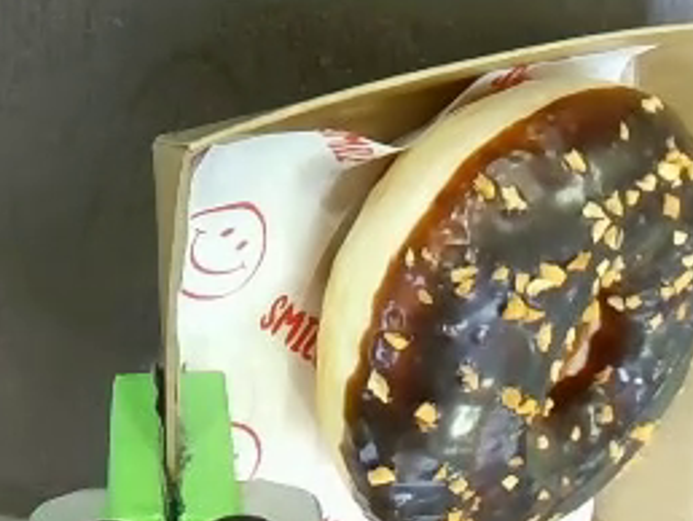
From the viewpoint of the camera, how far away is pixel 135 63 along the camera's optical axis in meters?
0.208

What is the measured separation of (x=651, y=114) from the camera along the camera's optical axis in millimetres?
168

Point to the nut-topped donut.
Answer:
[535,310]

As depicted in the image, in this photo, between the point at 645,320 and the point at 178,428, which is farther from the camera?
the point at 645,320

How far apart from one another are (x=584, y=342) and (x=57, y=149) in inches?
4.86

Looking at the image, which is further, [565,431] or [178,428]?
[565,431]

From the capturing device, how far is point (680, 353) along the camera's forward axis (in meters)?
0.186

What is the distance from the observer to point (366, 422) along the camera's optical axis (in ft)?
0.526

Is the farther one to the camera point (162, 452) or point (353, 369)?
point (353, 369)

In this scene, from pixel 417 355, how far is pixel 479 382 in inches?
0.49

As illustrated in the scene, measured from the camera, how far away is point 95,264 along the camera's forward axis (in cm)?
22.8

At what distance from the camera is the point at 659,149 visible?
167 millimetres

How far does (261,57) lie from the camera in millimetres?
209

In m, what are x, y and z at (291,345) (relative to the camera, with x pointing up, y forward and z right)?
(-0.015, 0.169, -0.009)

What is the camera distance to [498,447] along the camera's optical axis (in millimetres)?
169

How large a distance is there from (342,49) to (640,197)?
0.077m

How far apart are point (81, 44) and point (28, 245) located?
5.2 cm

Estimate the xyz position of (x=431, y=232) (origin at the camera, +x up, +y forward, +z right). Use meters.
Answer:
(0.004, 0.152, 0.013)
